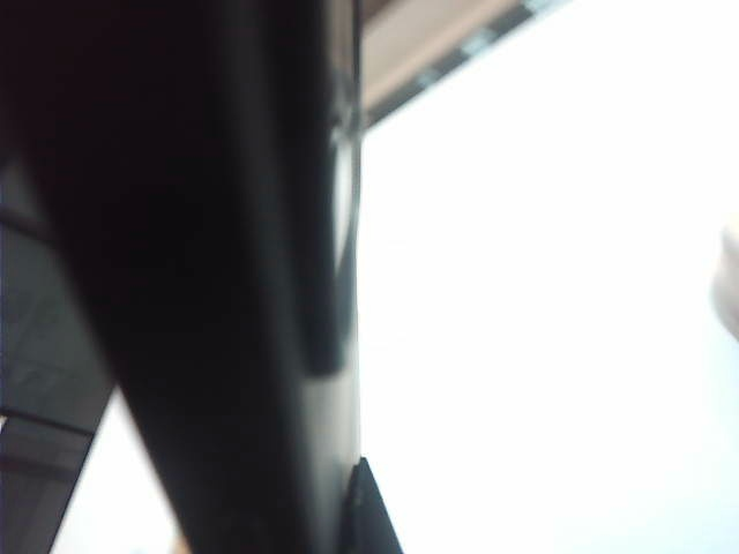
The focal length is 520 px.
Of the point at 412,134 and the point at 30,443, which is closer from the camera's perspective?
the point at 412,134

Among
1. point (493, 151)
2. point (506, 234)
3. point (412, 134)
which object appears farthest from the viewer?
point (412, 134)

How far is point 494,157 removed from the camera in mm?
427

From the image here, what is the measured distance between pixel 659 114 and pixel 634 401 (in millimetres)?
182

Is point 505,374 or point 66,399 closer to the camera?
point 505,374

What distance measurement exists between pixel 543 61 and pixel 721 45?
0.496 ft

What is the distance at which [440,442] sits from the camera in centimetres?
32.2

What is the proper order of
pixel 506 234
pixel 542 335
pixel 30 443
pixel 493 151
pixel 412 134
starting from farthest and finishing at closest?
pixel 30 443 > pixel 412 134 > pixel 493 151 > pixel 506 234 > pixel 542 335

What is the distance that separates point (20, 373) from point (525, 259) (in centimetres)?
301.0

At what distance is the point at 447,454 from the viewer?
1.030ft

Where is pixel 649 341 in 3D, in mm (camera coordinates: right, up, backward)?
(133, -32, -256)

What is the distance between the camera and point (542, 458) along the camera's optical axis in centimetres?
26.8

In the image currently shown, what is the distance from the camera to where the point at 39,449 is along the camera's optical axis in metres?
2.53

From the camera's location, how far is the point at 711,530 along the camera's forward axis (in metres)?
0.20

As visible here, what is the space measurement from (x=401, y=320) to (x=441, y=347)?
59 mm

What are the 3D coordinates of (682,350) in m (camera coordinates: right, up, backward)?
(0.141, -0.034, -0.242)

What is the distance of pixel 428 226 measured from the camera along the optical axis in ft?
1.47

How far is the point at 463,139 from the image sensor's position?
0.47 meters

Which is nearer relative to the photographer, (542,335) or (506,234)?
(542,335)

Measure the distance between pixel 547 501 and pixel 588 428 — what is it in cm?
4.0

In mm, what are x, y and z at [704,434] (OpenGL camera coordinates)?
(136, -66, -219)

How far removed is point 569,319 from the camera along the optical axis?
296mm

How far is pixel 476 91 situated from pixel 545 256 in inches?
9.25
